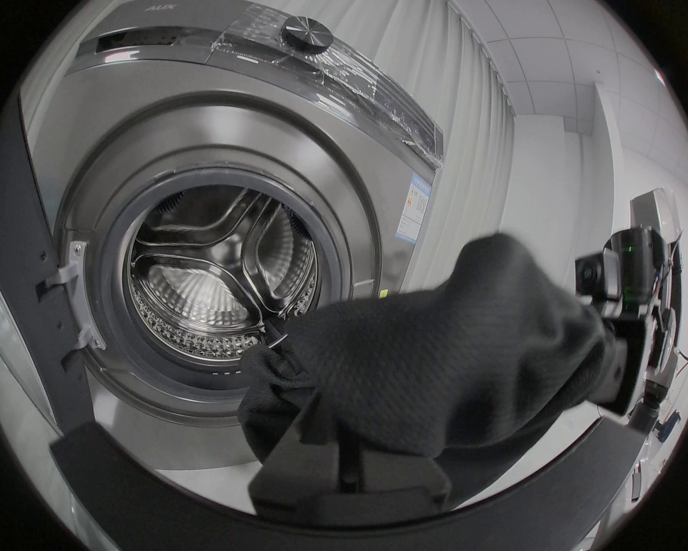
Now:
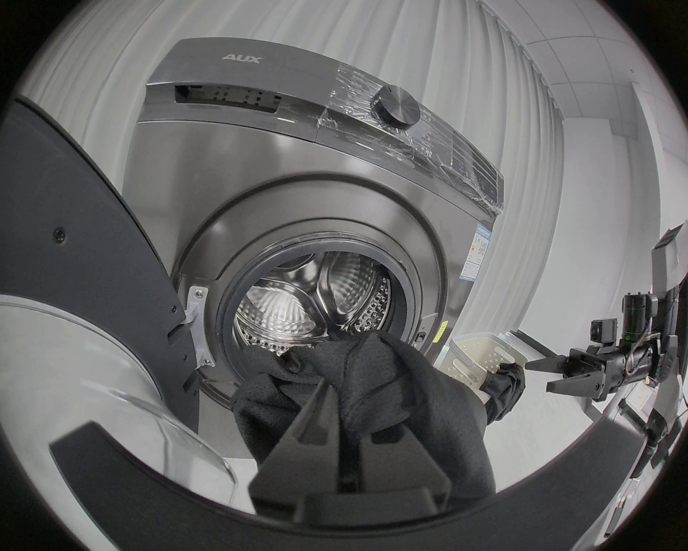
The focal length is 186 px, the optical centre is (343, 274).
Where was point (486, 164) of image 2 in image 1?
[420, 111]
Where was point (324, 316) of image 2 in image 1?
[257, 302]
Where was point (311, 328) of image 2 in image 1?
[243, 317]
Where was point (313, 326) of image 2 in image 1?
[245, 315]
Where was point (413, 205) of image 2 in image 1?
[325, 135]
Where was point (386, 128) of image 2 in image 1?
[289, 50]
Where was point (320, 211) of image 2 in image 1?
[204, 138]
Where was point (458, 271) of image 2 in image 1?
[392, 227]
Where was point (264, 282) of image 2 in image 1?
[184, 262]
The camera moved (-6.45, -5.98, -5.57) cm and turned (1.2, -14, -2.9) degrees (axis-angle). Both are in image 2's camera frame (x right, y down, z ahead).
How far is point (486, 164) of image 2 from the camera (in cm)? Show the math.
In image 1: (420, 111)
Lens distortion: too large to triangulate
Estimated depth: about 26.2 cm
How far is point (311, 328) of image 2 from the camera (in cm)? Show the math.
In image 1: (243, 317)
Lens distortion: too large to triangulate
Estimated depth: about 59.7 cm
